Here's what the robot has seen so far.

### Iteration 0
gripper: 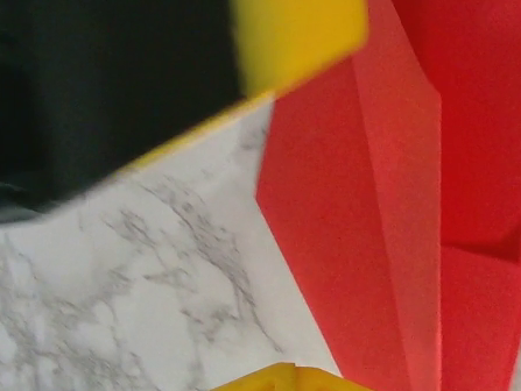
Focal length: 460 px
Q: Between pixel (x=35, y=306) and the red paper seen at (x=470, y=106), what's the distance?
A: 25.4cm.

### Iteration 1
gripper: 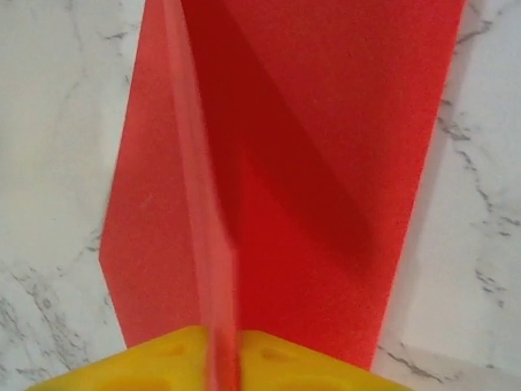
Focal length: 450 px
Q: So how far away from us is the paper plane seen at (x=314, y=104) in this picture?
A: 10.3cm.
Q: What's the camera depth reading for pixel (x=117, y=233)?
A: 14.7cm.
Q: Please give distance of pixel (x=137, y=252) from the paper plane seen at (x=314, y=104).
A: 7.4cm.
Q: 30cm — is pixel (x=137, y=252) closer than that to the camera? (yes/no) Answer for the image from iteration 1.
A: Yes.
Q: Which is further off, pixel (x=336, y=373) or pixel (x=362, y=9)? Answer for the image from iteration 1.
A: Pixel (x=362, y=9).

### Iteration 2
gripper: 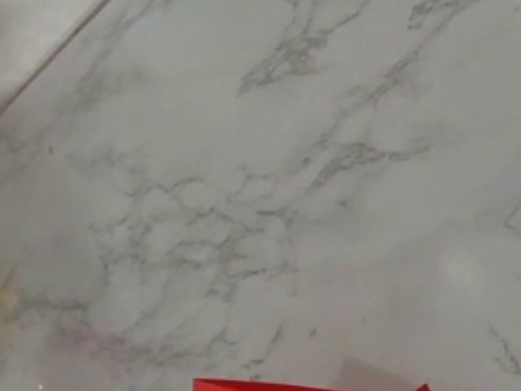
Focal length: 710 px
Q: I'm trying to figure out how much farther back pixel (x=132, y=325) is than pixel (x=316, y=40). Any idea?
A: 5.9cm.
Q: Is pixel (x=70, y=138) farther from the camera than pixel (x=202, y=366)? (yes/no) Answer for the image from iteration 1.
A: Yes.
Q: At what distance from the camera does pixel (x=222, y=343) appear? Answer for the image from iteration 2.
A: 33.9cm.
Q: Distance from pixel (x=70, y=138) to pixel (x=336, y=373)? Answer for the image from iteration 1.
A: 13.3cm.
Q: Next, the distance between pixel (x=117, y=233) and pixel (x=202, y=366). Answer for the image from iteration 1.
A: 8.4cm.
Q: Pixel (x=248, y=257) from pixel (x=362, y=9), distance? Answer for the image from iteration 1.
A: 6.3cm.
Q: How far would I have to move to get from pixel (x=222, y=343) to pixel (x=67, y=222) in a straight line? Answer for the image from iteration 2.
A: 20.6cm.
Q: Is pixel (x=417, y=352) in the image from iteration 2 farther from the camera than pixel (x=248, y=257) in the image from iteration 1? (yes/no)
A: Yes.
